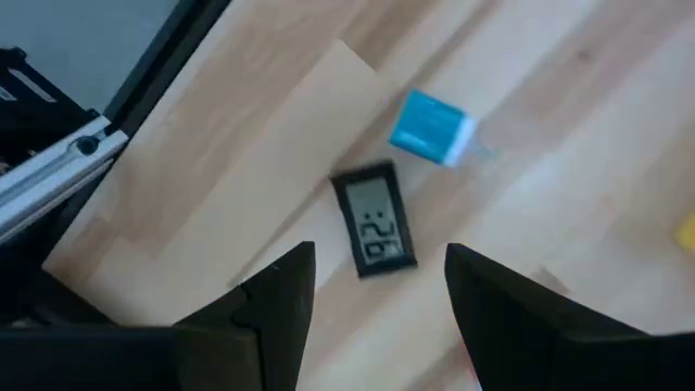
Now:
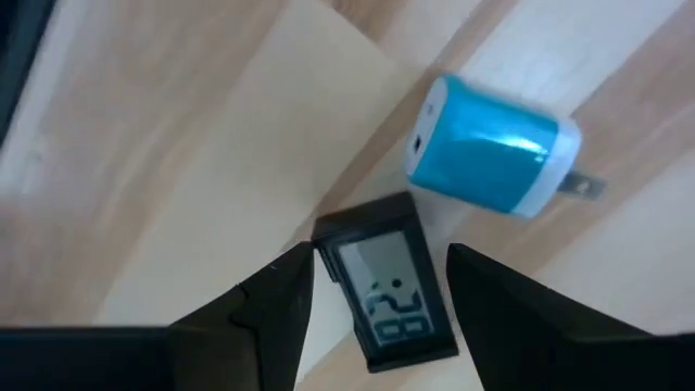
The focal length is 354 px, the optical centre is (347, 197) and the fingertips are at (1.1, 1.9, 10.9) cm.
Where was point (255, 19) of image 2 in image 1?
[311, 55]
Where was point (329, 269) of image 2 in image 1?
[339, 202]
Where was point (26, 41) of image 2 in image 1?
[183, 53]
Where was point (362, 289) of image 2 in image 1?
[358, 218]
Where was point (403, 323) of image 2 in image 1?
[383, 244]
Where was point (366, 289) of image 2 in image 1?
[361, 218]
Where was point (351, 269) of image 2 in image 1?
[352, 203]
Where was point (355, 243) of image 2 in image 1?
[356, 185]
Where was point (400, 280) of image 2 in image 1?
[382, 213]
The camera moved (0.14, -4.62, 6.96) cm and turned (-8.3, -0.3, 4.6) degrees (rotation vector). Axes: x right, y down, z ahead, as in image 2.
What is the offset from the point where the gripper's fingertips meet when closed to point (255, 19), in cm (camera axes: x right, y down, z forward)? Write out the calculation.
In image 1: (311, 55)
Lens distortion: small
With the camera's turn undone = (311, 55) rotated by (8.3, 0.3, -4.6) degrees = (296, -5)
Shift in x = 296 − 255 = 41 px
Pixels from centre = 296 − 347 = -51 px
Depth = (focal length × move right − pixels from centre × move ahead) ÷ shift = (354 × 0.14 − (-51) × 6.96) ÷ 41 = (49.56 − (-354.96)) ÷ 41 = 404.52 ÷ 41 = 9.9 cm
Right of the camera = (x − centre x) × depth ÷ focal length = (255 − 347) × 9.9 ÷ 354 = -2.6 cm
Down from the camera = (y − centre y) × depth ÷ focal length = (19 − 197) × 9.9 ÷ 354 = -5.0 cm
Offset = (right, down, depth) − fingertips = (-2.6, -5.0, 9.9) − (1.1, 1.9, 10.9) = (-3.7, -6.9, -1.0) cm
Is that point where the fingertips would close? no
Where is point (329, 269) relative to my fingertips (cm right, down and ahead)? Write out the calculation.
In image 1: (339, 202)
Lens distortion: small
With the camera's turn undone = (339, 202) rotated by (8.3, 0.3, -4.6) degrees = (339, 151)
Shift in y = 151 − 269 = -118 px
Pixels from centre = 151 − 197 = -46 px
Depth = (focal length × move down − pixels from centre × move ahead) ÷ shift = (354 × (-4.62) − (-46) × 6.96) ÷ (-118) = (-1635.48 − (-320.16)) ÷ (-118) = -1315.32 ÷ (-118) = 11.1 cm
Right of the camera = (x − centre x) × depth ÷ focal length = (329 − 347) × 11.1 ÷ 354 = -0.6 cm
Down from the camera = (y − centre y) × depth ÷ focal length = (269 − 197) × 11.1 ÷ 354 = 2.3 cm
Offset = (right, down, depth) − fingertips = (-0.6, 2.3, 11.1) − (1.1, 1.9, 10.9) = (-1.7, 0.4, 0.2) cm
Is that point where the fingertips would close? yes
